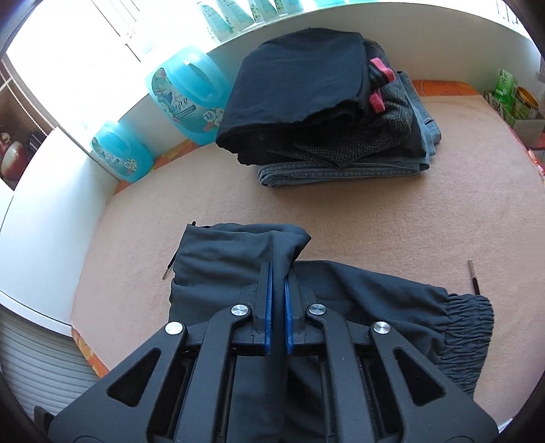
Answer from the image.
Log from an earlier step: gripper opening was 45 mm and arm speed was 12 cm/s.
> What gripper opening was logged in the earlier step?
45 mm
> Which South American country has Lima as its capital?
Peru
> the depth at the point at 111,161?
The distance from the camera to the point at 111,161 is 48.5 centimeters.
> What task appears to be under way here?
The gripper seems to be handling a dark garment, probably to fold it.
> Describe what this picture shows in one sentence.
A black gripper reaches over a dark garment spread on a beige surface, with a stack of folded dark clothes and blue plastic containers behind it.
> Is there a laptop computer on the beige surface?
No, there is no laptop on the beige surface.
> what depth is the pants at pixel 358,286 at
The distance from the camera to the pants at pixel 358,286 is 15.0 centimeters.
